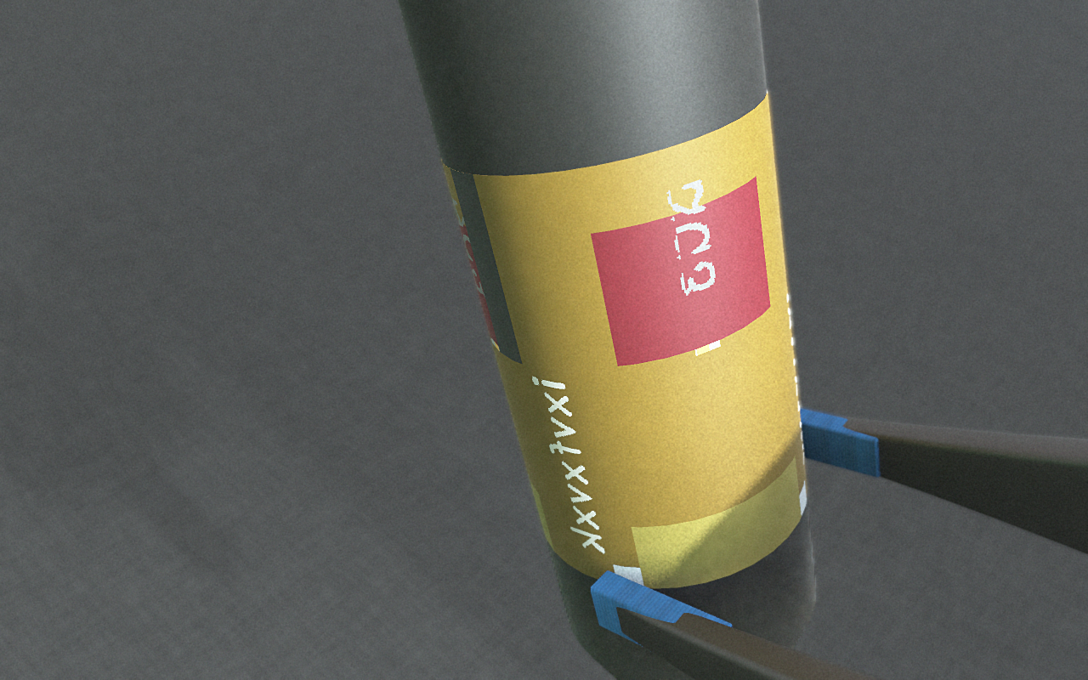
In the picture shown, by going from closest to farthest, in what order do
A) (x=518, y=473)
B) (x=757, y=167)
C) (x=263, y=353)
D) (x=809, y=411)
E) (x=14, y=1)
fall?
1. (x=757, y=167)
2. (x=809, y=411)
3. (x=518, y=473)
4. (x=263, y=353)
5. (x=14, y=1)

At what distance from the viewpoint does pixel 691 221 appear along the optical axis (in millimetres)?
178

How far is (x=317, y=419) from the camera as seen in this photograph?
2.632 ft

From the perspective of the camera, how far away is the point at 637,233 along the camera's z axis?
0.579 feet

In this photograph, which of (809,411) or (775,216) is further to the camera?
(809,411)

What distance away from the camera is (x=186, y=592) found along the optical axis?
643 millimetres

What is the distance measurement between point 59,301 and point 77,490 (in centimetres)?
29.4

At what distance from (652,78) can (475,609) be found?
548 mm

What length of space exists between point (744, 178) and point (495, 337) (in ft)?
0.226

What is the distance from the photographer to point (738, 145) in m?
0.179

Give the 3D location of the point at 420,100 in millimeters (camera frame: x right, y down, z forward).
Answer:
(-203, -392, 1436)

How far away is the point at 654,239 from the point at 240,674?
0.534m

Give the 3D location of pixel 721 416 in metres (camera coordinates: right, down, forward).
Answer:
(0.040, 0.018, 0.199)

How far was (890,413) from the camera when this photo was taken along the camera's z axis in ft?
2.837

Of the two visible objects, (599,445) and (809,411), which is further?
(809,411)

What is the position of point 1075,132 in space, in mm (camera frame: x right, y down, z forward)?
(922, -361, 1521)

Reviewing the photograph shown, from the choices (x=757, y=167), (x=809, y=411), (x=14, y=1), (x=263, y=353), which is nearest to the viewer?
(x=757, y=167)

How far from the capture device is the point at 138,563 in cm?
66.1

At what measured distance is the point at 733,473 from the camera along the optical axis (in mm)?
207

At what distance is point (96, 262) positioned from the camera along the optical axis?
0.987 metres

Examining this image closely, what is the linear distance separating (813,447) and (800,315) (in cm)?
76.8

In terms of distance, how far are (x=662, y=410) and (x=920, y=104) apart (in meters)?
1.590
